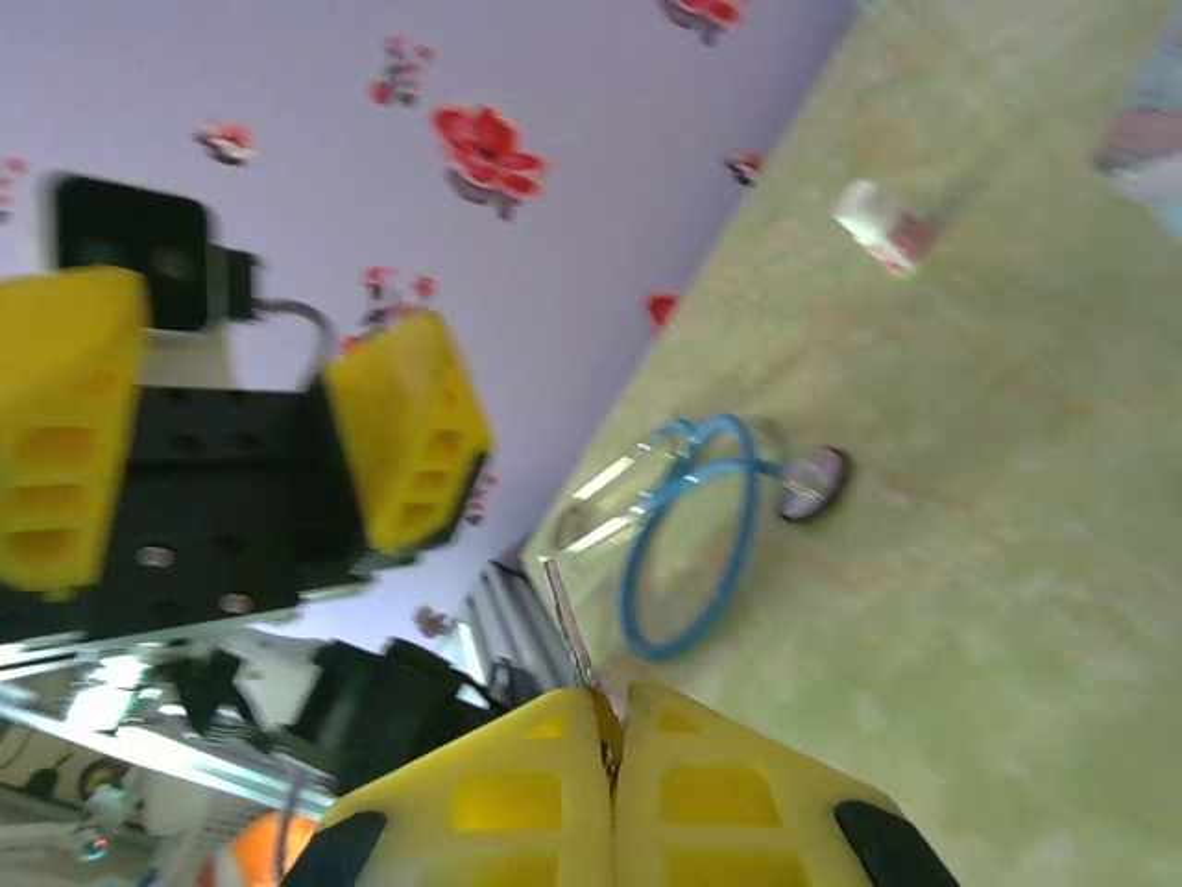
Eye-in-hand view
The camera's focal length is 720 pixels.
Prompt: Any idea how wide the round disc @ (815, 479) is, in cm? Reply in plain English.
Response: The real-world width of the round disc @ (815, 479) is close to 4.5 centimeters.

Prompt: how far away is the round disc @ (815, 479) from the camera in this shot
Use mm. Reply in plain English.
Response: Along the camera's viewing axis, the round disc @ (815, 479) is 368 millimeters out.

